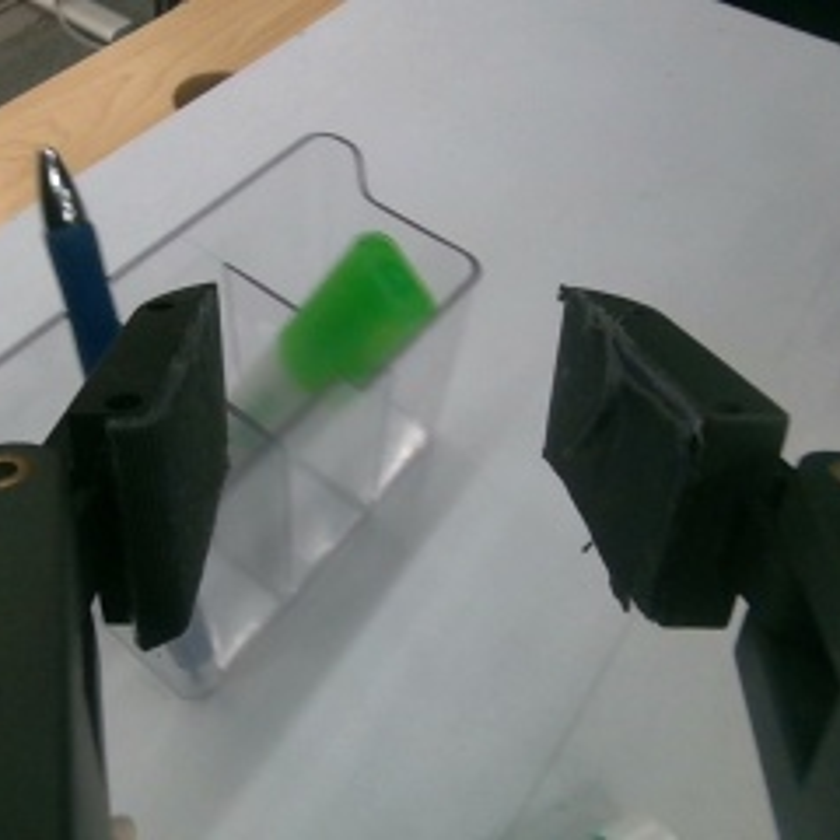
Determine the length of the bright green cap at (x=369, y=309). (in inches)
~1.4 in
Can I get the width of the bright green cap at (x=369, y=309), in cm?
~2.2 cm
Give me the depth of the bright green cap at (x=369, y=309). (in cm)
~16.7 cm
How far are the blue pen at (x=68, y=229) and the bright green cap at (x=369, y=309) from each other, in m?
~0.066 m
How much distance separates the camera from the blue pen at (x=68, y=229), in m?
~0.159 m
